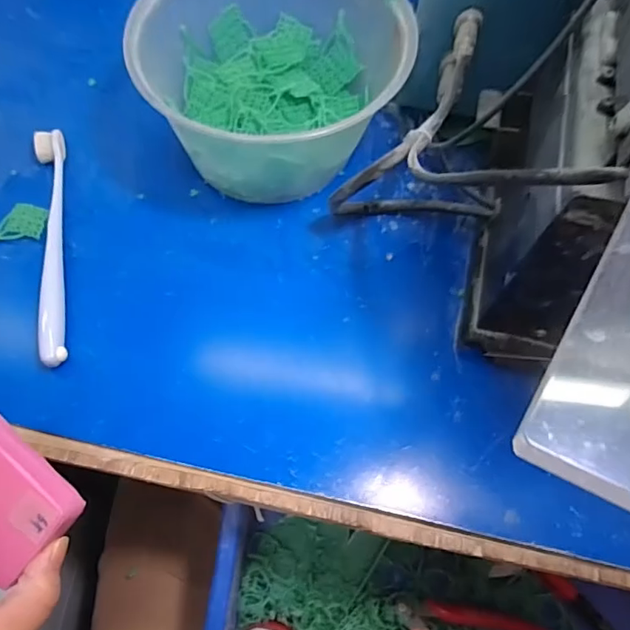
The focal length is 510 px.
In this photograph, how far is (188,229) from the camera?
35.8cm

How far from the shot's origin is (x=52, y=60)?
42.5 centimetres

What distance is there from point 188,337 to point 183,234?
0.258ft

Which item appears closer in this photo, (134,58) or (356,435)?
(356,435)

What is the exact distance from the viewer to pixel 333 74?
396mm

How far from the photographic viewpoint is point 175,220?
361mm

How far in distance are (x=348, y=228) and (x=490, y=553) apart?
0.221 meters

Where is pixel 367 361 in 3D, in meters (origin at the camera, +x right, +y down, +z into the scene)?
(0.030, 0.031, 0.313)

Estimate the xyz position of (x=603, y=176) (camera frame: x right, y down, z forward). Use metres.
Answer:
(0.099, -0.045, 0.204)

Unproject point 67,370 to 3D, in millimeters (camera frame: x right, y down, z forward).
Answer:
(-150, 34, 292)

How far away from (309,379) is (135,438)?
109 millimetres

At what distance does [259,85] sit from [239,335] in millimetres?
173

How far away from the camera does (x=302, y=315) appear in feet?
1.083

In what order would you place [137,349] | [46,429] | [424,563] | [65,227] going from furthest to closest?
[424,563]
[65,227]
[137,349]
[46,429]

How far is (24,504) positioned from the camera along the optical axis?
205 millimetres

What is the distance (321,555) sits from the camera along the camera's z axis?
372 millimetres

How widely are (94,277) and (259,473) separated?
16.7 cm

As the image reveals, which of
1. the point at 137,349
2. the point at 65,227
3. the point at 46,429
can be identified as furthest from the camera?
the point at 65,227

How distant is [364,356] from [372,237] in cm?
8.9

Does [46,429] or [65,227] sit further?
[65,227]

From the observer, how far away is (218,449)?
27.9 cm

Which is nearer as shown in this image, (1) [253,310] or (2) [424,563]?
(1) [253,310]

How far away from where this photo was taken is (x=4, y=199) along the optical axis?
0.358 meters
